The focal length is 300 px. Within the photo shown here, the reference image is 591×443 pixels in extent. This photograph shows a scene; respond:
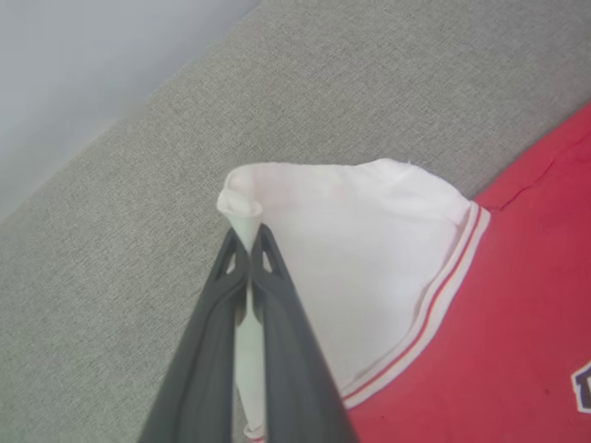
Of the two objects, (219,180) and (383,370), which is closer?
(383,370)

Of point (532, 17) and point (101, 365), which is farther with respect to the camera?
point (532, 17)

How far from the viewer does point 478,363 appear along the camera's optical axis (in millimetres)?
172

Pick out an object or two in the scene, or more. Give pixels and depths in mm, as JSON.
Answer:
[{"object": "red shirt", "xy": [546, 277], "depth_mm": 178}, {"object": "white sleeve", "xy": [360, 259], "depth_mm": 176}]

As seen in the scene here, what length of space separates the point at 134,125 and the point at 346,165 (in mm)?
171

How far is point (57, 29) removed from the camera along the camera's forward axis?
25.6 centimetres

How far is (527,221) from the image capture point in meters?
0.185

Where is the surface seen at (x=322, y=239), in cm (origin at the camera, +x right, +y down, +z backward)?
(1.5, 1.0, -17.4)

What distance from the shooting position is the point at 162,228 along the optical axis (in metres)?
0.198

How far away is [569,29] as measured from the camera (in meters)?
0.213

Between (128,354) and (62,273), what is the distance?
3.13 inches

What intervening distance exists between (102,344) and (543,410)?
25.7 cm

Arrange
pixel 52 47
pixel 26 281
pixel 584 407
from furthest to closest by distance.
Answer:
1. pixel 52 47
2. pixel 26 281
3. pixel 584 407

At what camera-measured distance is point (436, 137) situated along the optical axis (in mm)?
199

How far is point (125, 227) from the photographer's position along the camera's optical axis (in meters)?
0.201

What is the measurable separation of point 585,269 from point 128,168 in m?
0.298

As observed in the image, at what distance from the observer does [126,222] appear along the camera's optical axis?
0.202m

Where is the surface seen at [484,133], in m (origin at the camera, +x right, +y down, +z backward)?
(0.119, -0.055, -0.198)
